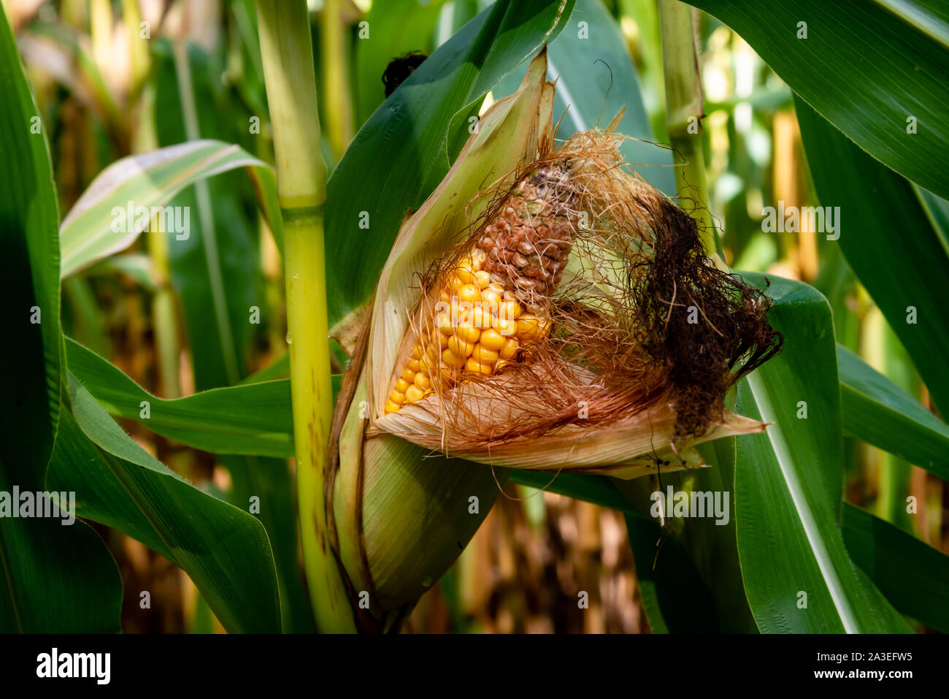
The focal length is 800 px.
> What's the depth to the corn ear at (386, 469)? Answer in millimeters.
Roughly 303 millimeters from the viewpoint.
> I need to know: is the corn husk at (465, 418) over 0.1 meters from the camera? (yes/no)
yes
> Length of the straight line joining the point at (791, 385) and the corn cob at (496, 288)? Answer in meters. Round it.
That's roughly 0.17 meters.
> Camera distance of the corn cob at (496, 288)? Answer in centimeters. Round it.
That's 29 centimeters.
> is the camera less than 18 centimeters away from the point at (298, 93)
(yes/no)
no
